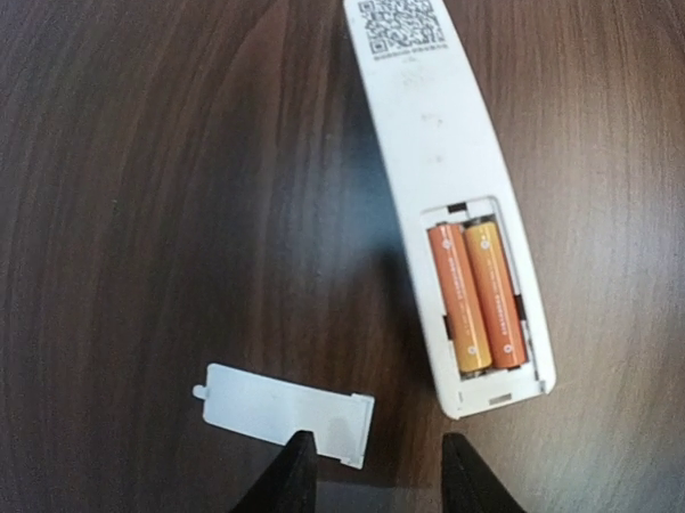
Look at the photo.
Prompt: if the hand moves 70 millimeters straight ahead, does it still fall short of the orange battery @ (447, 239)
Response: no

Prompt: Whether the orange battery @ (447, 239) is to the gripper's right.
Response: yes

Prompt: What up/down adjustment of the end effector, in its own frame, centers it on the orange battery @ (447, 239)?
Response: up 45 millimeters

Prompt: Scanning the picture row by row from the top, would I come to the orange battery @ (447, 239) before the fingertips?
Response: yes

